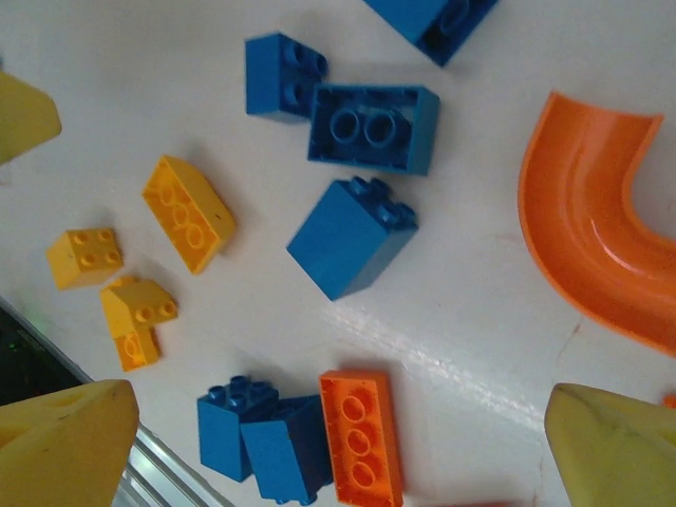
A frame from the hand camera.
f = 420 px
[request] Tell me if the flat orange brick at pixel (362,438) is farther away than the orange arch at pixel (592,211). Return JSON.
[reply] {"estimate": true}
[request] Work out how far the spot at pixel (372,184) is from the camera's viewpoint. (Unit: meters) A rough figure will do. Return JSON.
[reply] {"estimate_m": 0.17}
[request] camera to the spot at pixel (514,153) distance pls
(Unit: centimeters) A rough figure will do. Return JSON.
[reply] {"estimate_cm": 15}
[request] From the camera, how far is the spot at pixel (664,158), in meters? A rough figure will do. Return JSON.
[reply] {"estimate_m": 0.13}
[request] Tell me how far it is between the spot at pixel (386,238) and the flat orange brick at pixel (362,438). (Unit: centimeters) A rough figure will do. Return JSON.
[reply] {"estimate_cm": 10}
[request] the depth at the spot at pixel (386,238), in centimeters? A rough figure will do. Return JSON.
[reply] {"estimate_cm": 15}
